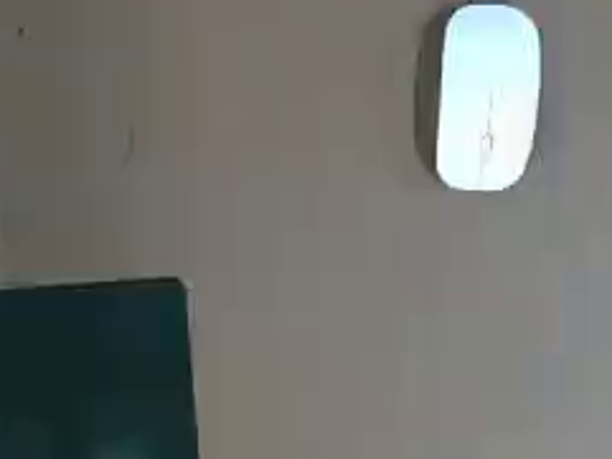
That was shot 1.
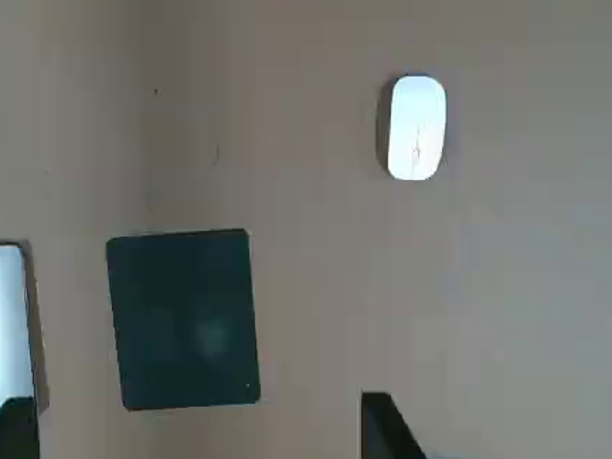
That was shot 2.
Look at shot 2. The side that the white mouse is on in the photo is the right.
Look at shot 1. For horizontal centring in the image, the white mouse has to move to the left.
